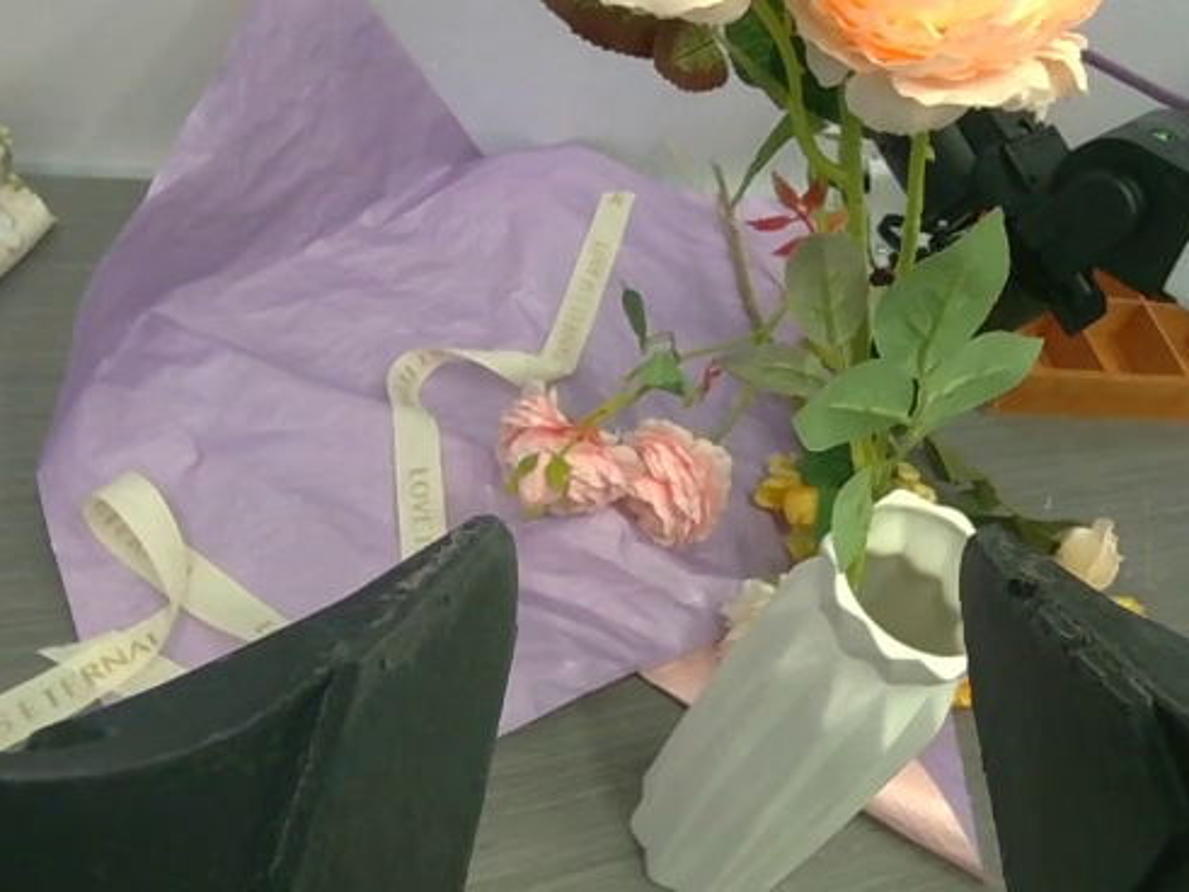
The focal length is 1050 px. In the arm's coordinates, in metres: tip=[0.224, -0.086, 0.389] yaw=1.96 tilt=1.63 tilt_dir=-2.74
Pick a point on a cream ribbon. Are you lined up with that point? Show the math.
Cream ribbon: pixel (119, 662)
Spot straight below the gripper: below the image
Gap right in the image ≈ -0.169 m
Gap up in the image ≈ 0.149 m
Image right, in the arm's axes = (cos(yaw), sin(yaw)) = (cos(1.96), sin(1.96)) = (-0.379, 0.925)
Image up, in the arm's axes = (-sin(yaw), cos(yaw)) = (-0.925, -0.379)
Move = gap right × image right + gap up × image up = -0.169 × (-0.379, 0.925) + 0.149 × (-0.925, -0.379) = (-0.074, -0.213) m
New position = tip + move = (0.224, -0.086) + (-0.074, -0.213) = (0.150, -0.299) m
Distance to move = √((-0.074)² + (-0.213)²) = 0.225 m
Lined up (within 0.02 m)? 0.225 ≥ 0.02, so no
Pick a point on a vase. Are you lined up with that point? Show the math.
Vase: pixel (817, 711)
Spot straight below the gripper: below the image
Gap right in the image ≈ 0.092 m
Gap up in the image ≈ 0.082 m
Image right, in the arm's axes = (cos(yaw), sin(yaw)) = (cos(1.96), sin(1.96)) = (-0.379, 0.925)
Image up, in the arm's axes = (-sin(yaw), cos(yaw)) = (-0.925, -0.379)
Move = gap right × image right + gap up × image up = 0.092 × (-0.379, 0.925) + 0.082 × (-0.925, -0.379) = (-0.111, 0.054) m
New position = tip + move = (0.224, -0.086) + (-0.111, 0.054) = (0.113, -0.032) m
Distance to move = √((-0.111)² + 0.054²) = 0.123 m
Lined up (within 0.02 m)? 0.123 ≥ 0.02, so no
